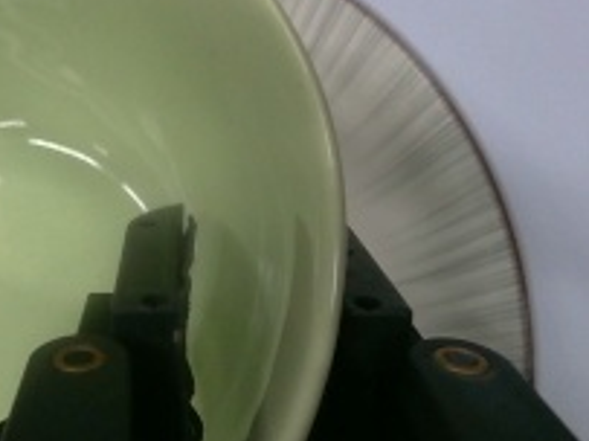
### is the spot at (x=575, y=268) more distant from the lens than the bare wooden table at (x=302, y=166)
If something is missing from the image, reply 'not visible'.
not visible

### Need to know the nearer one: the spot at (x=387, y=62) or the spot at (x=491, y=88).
spot at (x=387, y=62)

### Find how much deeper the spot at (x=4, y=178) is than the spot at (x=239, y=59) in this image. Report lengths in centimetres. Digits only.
3.7

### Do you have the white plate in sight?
Yes.

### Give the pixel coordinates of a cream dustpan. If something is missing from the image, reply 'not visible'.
not visible

